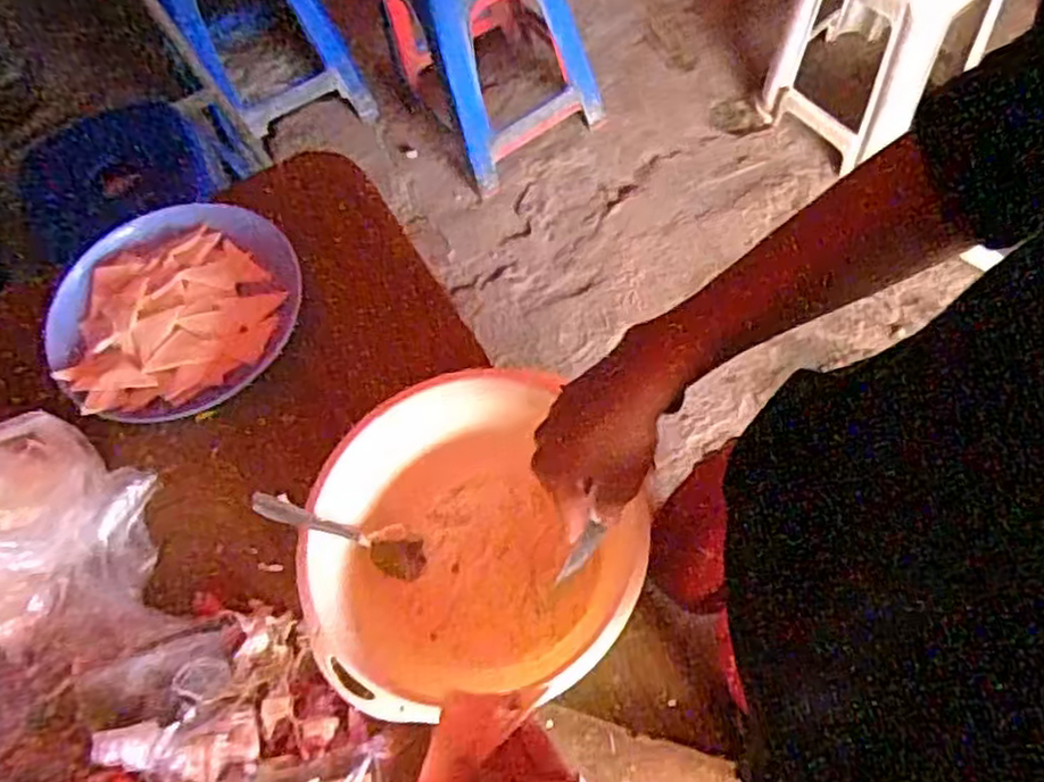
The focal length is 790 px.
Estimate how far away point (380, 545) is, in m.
0.576
